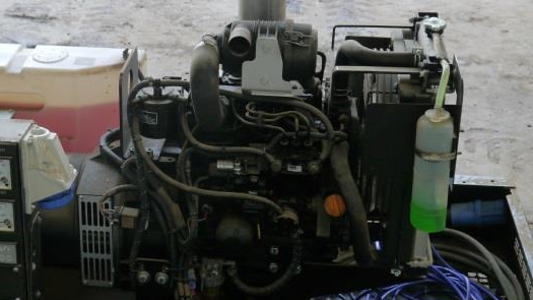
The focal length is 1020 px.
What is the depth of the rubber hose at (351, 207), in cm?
218.3
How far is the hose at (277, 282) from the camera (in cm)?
225.9
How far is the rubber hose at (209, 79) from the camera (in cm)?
216.0
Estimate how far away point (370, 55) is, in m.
2.12
